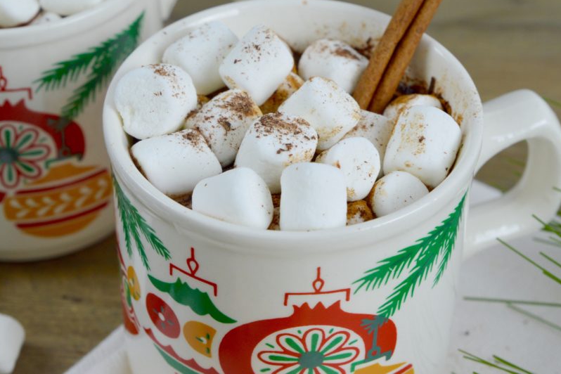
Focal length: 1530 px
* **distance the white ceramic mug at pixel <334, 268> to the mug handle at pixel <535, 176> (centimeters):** 8.3
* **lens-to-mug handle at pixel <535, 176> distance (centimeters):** 39.2
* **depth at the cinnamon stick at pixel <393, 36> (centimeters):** 38.2
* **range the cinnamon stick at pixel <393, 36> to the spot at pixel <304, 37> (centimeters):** 2.8
